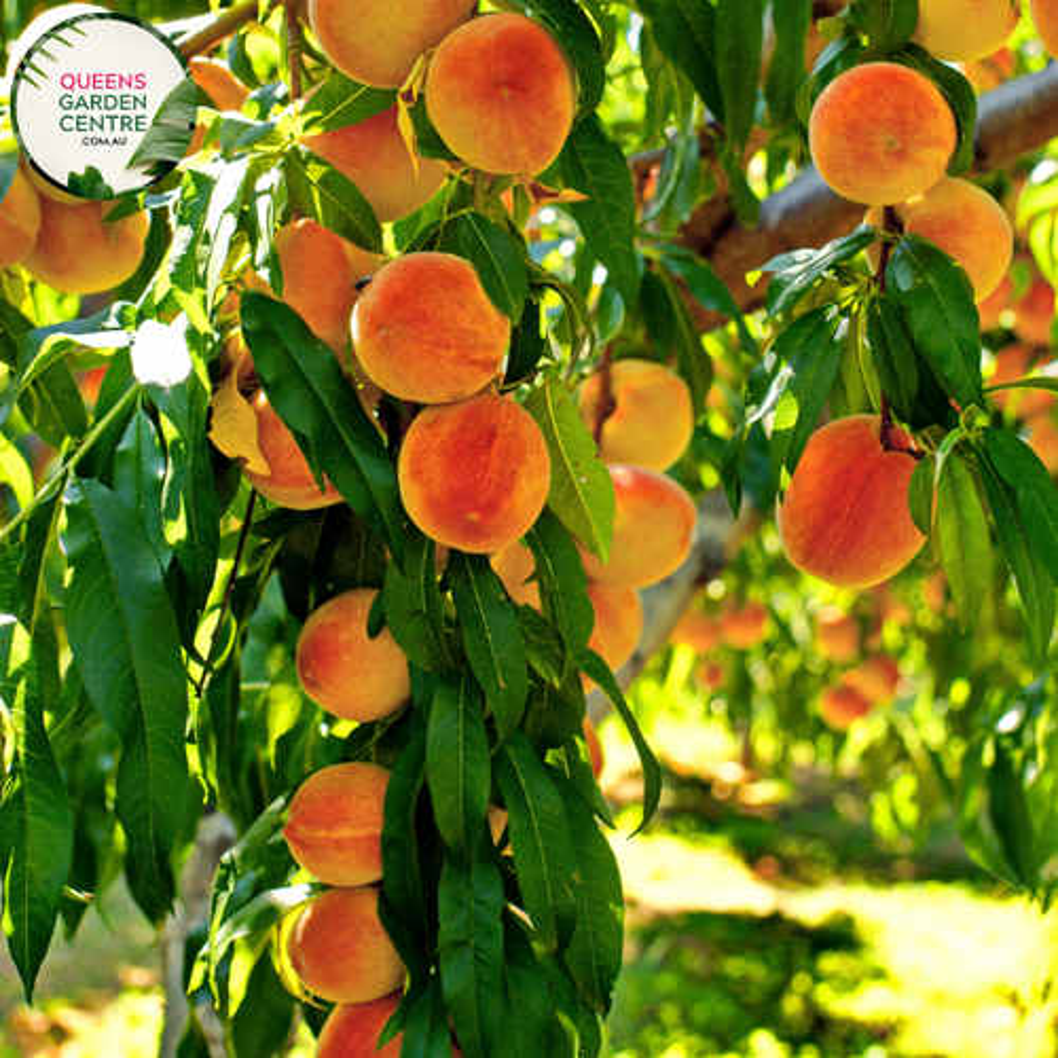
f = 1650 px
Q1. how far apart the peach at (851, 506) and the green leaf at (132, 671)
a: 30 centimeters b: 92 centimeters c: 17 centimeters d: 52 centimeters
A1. a

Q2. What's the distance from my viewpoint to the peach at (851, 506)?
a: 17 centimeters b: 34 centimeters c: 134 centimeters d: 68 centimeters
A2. d

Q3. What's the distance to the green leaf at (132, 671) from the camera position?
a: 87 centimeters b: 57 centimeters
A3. b

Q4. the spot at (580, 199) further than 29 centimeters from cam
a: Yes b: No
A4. a

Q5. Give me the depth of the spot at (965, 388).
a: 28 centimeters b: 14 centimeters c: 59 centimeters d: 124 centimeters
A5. c

